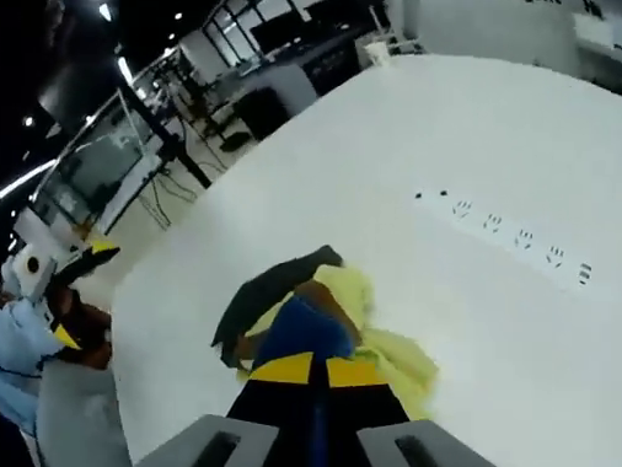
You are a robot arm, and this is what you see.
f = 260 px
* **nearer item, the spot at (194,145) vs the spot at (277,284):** the spot at (277,284)
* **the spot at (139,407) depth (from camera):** 271 millimetres
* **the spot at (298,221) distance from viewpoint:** 379 millimetres
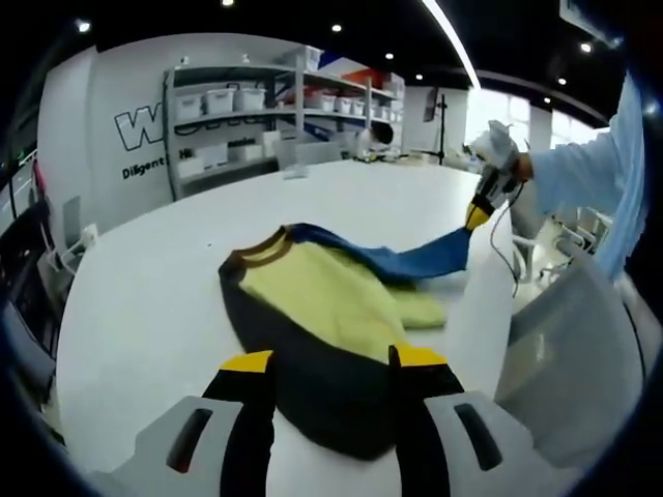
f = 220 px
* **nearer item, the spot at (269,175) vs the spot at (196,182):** the spot at (269,175)
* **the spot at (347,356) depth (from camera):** 206 millimetres
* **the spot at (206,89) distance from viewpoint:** 1772 millimetres
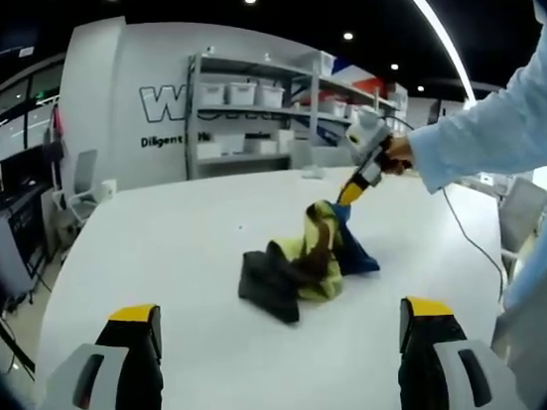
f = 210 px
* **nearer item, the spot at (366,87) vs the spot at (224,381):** the spot at (224,381)
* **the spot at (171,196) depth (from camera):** 765 millimetres
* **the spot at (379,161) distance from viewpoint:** 347 millimetres
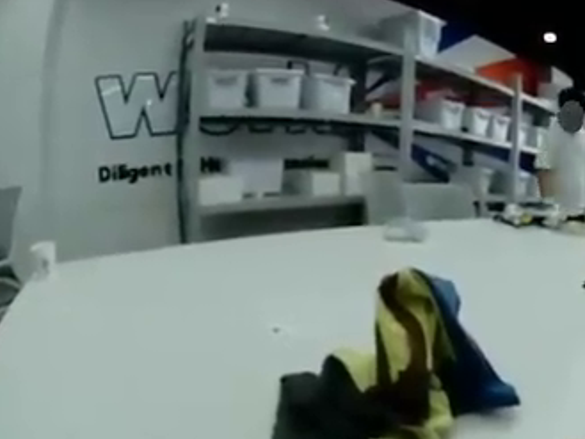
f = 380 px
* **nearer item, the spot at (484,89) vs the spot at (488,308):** the spot at (488,308)
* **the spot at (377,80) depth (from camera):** 3197 millimetres
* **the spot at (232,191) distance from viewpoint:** 2235 millimetres
